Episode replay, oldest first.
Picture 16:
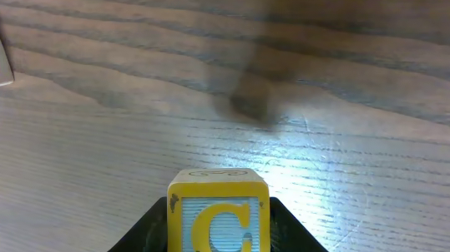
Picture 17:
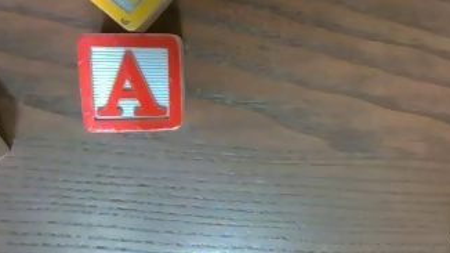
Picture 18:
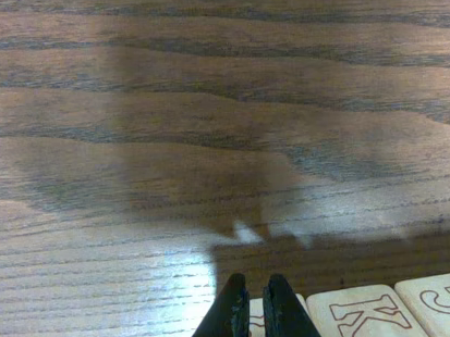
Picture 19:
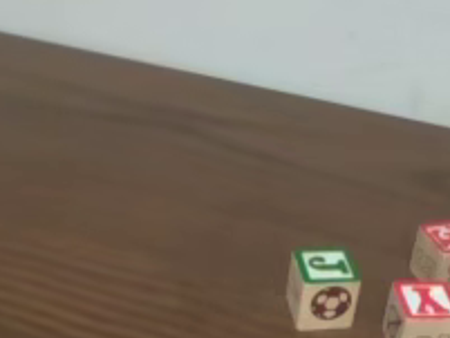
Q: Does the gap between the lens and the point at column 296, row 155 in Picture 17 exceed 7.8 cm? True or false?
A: True
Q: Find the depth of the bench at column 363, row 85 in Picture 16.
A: Roughly 11.5 cm.
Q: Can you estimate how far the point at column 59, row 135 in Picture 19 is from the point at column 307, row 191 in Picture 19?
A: Roughly 18.4 cm in a straight line.
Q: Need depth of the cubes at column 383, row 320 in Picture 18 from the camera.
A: That's 9.8 cm.
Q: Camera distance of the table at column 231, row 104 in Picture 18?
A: The camera is 10.4 cm from the table at column 231, row 104 in Picture 18.
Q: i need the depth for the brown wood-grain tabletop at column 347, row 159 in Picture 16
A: That's 12.9 cm.
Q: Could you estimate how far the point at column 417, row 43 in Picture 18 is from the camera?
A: It's roughly 9.8 cm from the lens.
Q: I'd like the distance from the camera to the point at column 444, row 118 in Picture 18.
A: It's 10.3 cm away.
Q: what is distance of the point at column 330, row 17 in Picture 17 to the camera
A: 17.5 cm from the camera.
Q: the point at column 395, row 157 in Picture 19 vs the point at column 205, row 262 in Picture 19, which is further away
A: The point at column 395, row 157 in Picture 19.
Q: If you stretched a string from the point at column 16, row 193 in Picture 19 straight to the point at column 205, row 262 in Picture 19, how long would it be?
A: Estimated: 13.4 cm.
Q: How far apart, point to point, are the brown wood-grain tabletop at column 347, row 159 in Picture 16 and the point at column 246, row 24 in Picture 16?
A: Straight line: 7.8 cm.
